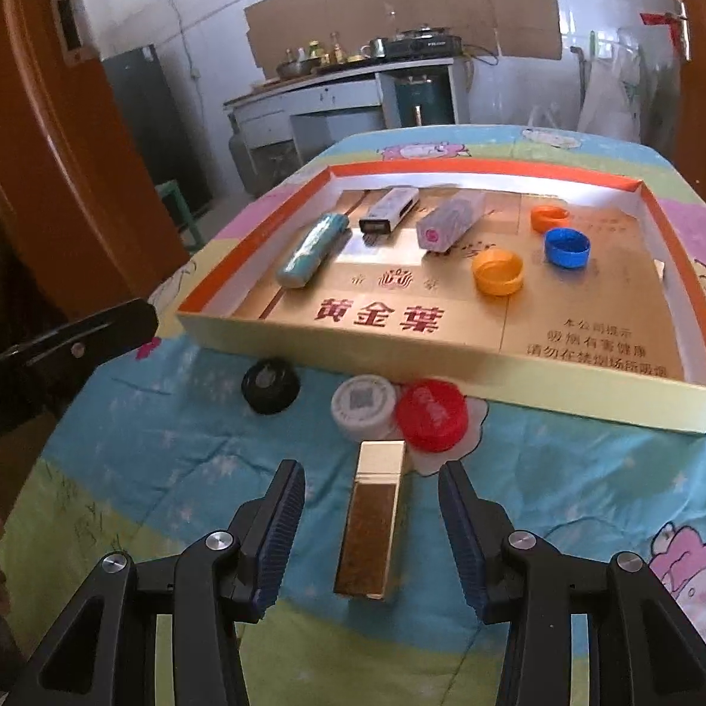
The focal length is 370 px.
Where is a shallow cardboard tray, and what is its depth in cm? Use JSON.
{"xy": [680, 410], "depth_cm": 11.4}
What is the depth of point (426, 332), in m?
0.19
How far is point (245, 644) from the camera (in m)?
0.11
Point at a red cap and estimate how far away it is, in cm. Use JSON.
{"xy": [432, 414], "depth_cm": 14.8}
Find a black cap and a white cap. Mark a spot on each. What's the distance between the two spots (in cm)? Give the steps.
Black cap: at (269, 384), depth ≈ 18.0 cm
White cap: at (364, 405), depth ≈ 15.8 cm
Offset across the image ≈ 4.9 cm
Depth offset = 18.0 - 15.8 = 2.2 cm
Straight-line distance = √(offset across the image² + depth offset²) = √(4.9² + 2.2²) = 5.4 cm
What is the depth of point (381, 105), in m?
1.35
